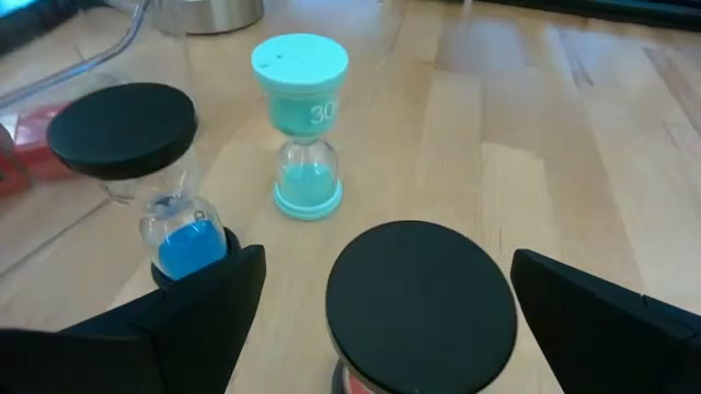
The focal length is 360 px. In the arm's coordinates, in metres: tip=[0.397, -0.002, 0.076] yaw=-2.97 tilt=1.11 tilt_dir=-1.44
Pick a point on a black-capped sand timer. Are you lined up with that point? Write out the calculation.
Black-capped sand timer: pixel (121, 136)
Where the gripper would land if lowered vertically: (386, 262)
Error right in the image ≈ -0.089 m
Error up in the image ≈ 0.035 m
Image right, in the arm's axes = (cos(yaw), sin(yaw)) = (cos(-2.97), sin(-2.97)) = (-0.985, -0.171)
Image up, in the arm's axes = (-sin(yaw), cos(yaw)) = (0.171, -0.985)
Move = error right × image right + error up × image up = -0.089 × (-0.985, -0.171) + 0.035 × (0.171, -0.985) = (0.094, -0.019) m
New position = tip + move = (0.397, -0.002) + (0.094, -0.019) = (0.491, -0.021) m
Length of the move = √(0.094² + (-0.019)²) = 0.096 m
Lined up (within 0.02 m)? 0.096 ≥ 0.02, so no
